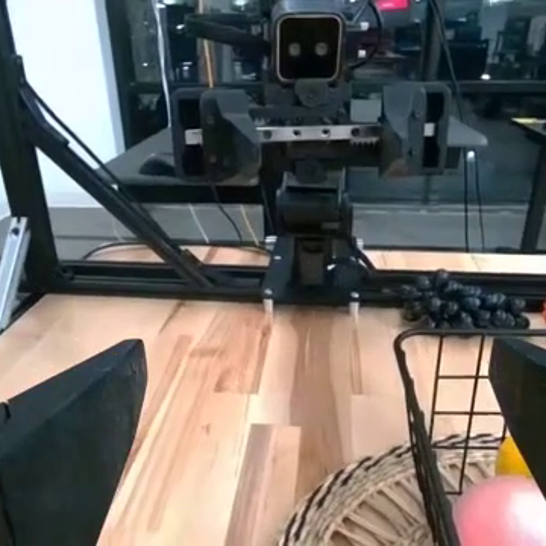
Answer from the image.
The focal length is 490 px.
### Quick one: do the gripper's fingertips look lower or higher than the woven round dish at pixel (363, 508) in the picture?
In the picture, the gripper's fingertips appear higher than the woven round dish at pixel (363, 508).

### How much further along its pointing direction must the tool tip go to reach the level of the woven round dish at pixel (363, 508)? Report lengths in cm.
In the gripper's forward direction, the gap from the tips to the woven round dish at pixel (363, 508) measures 16.6 centimeters.

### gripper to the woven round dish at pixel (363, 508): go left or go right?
From the hand's current position, the woven round dish at pixel (363, 508) is to the right.

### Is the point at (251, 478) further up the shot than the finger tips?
No.

